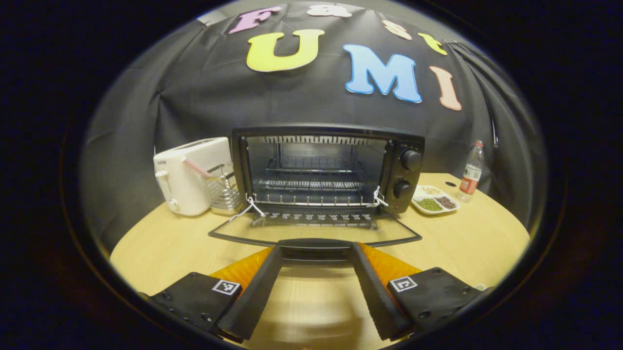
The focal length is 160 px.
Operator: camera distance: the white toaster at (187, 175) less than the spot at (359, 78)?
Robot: yes
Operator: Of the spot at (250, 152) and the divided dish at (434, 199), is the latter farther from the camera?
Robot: yes
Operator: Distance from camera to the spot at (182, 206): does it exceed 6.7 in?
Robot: yes
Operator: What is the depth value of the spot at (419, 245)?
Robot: approx. 21 cm
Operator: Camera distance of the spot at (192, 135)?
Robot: approx. 53 cm
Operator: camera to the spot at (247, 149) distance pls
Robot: approx. 27 cm
